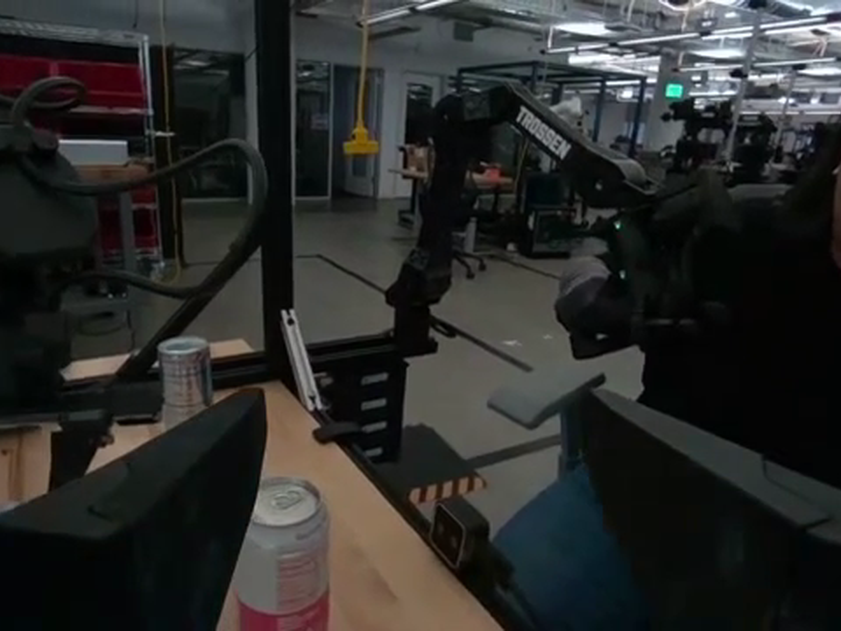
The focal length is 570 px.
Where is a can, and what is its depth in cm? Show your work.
Location: (186, 351)
Edge pixels: (162, 377), (211, 374)
Apparent span = sqrt((211 - 162)**2 + (377 - 374)**2) = 49 px
Physical span ~ 4.9 cm
Depth = focal length * physical span / apparent span = 570 * 4.9 / 49 = 57.0 cm
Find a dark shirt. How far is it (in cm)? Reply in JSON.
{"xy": [812, 386], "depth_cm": 56.7}
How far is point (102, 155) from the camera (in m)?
2.48
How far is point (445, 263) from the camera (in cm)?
89.0
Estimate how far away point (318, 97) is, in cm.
547.0
